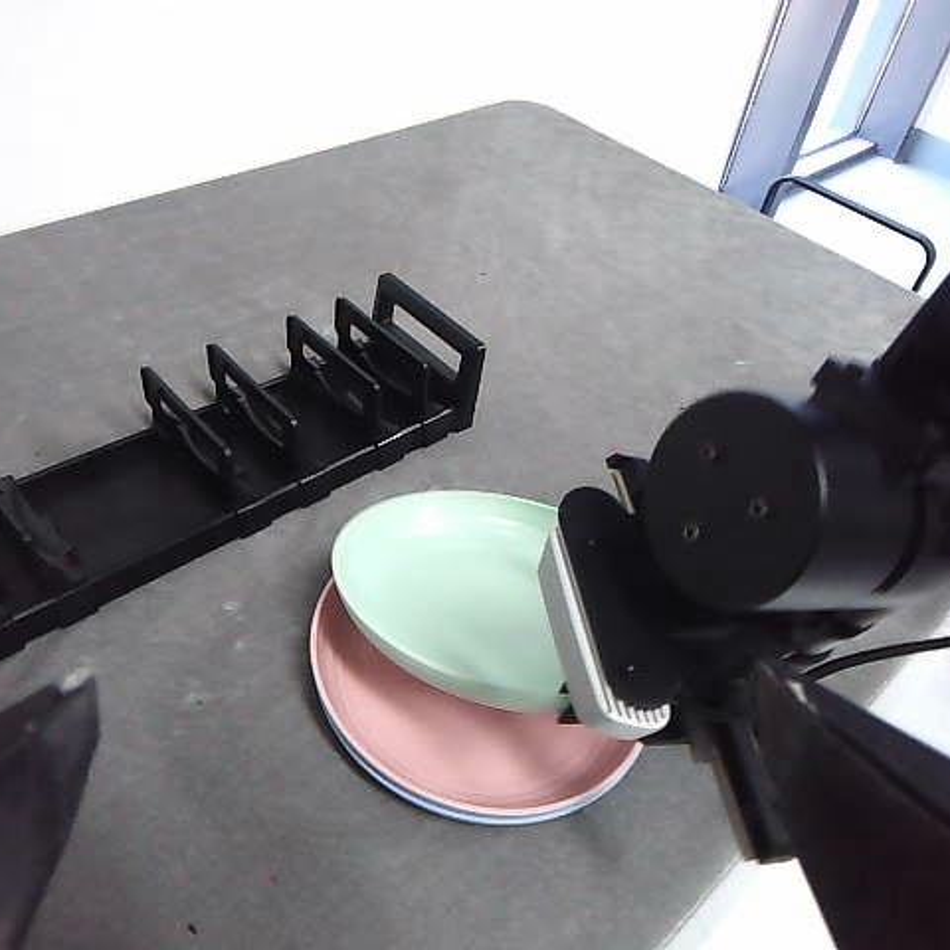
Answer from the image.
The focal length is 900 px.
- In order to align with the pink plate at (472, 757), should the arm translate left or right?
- right
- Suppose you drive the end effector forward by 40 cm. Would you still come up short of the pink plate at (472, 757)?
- nope
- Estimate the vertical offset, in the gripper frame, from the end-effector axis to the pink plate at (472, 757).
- Move the gripper 249 mm down.
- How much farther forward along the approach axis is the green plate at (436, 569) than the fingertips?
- 396 mm or so.
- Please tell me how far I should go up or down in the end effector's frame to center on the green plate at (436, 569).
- It's 178 mm down.
